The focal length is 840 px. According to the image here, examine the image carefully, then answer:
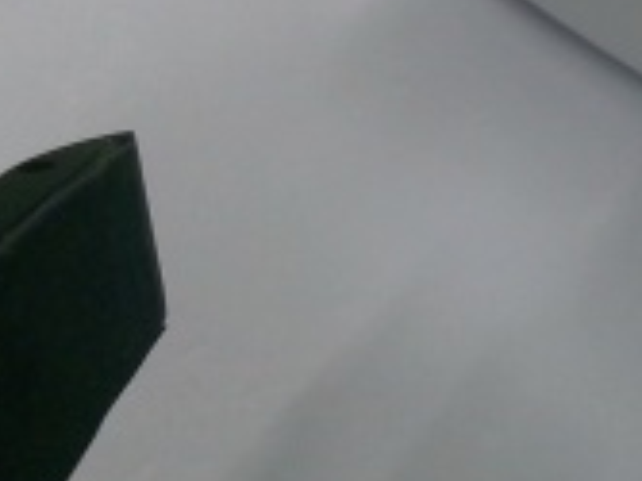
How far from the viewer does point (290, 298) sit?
0.489 ft

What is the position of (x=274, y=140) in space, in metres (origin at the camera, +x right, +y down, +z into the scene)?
(-0.008, -0.019, 0.163)

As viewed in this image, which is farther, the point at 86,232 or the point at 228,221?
the point at 228,221

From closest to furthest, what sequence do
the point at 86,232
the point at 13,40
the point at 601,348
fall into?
the point at 86,232
the point at 601,348
the point at 13,40

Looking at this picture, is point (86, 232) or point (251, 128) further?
point (251, 128)

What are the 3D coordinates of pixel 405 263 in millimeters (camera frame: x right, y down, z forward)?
(15, 4, 148)

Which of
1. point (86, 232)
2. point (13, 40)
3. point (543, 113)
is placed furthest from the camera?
point (13, 40)

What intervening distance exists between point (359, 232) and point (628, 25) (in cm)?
6.4

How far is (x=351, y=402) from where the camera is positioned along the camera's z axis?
13.9 centimetres

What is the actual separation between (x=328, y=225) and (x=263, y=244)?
0.47 inches

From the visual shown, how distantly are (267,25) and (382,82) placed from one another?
29 millimetres

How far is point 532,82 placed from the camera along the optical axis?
161 millimetres

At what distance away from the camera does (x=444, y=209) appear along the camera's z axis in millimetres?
152

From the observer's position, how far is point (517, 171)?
153mm

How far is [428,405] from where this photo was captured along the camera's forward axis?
0.137 meters

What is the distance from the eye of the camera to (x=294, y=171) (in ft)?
0.525

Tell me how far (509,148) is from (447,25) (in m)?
0.032

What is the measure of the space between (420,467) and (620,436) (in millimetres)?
32

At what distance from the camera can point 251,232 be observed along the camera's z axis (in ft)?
0.510

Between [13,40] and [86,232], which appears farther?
[13,40]

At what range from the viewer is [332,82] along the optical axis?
0.168 m

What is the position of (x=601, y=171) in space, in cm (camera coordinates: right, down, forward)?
(5.3, -1.3, 15.1)

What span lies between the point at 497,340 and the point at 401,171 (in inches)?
1.47
